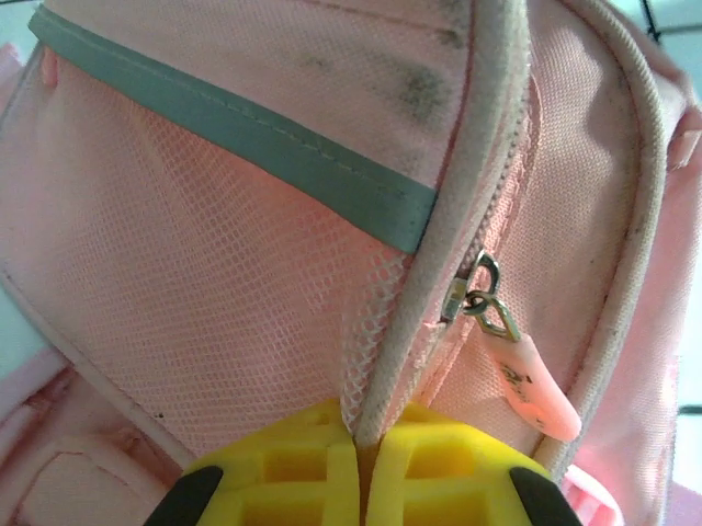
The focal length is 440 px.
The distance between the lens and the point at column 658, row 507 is 12.1 cm.
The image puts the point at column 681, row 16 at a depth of 24.0 cm.
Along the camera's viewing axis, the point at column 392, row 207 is 6.8 cm out.
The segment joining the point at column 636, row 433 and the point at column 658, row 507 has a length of 2.2 cm.
